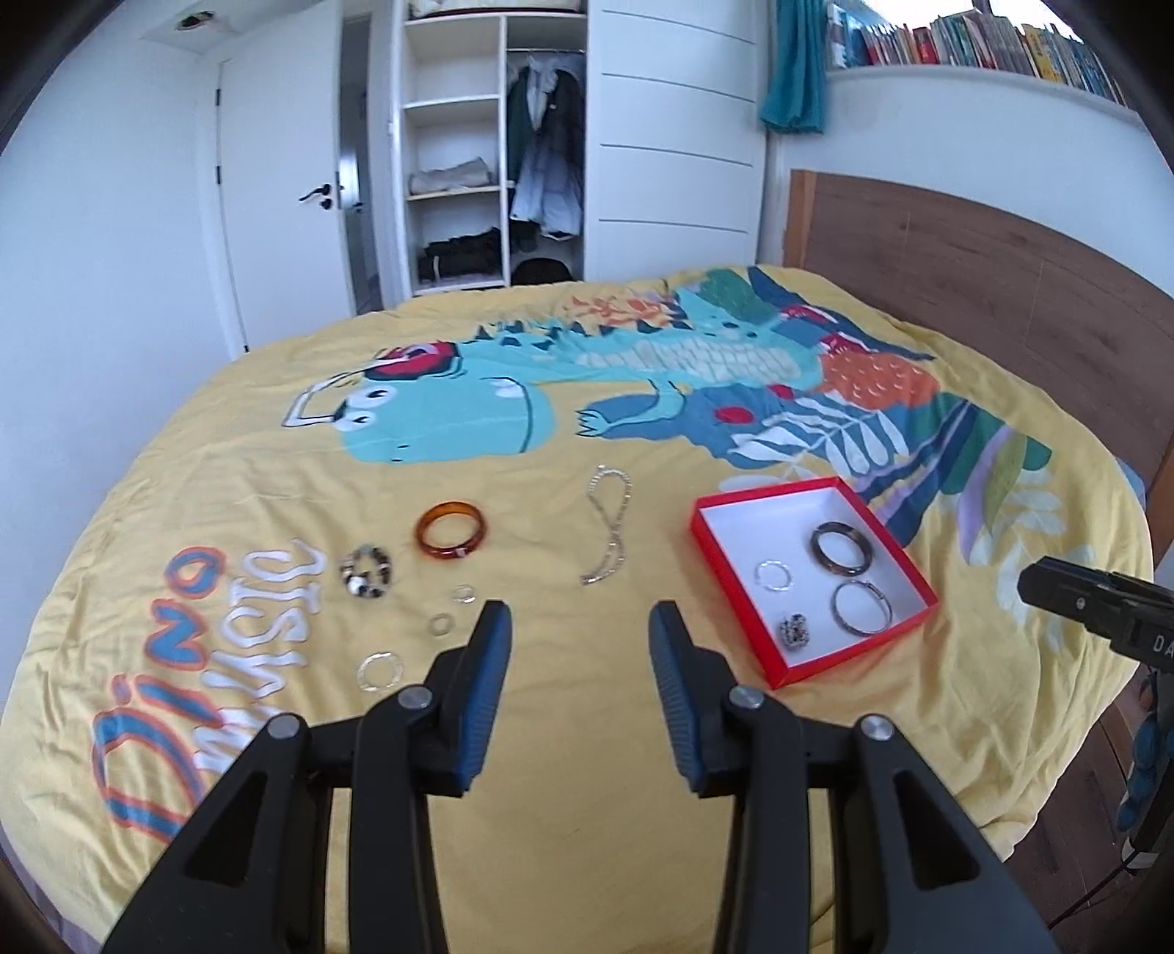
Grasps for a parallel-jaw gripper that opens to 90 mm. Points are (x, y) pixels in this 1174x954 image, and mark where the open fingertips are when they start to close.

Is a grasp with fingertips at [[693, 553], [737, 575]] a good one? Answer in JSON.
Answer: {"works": false, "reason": "off_balance"}

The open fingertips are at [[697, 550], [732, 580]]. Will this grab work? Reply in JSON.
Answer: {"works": false, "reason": "finger_hits_object"}

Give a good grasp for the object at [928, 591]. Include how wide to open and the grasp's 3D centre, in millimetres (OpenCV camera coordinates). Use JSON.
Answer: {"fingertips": [[712, 611], [762, 600]], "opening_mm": 50, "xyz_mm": [138, 98, 373]}

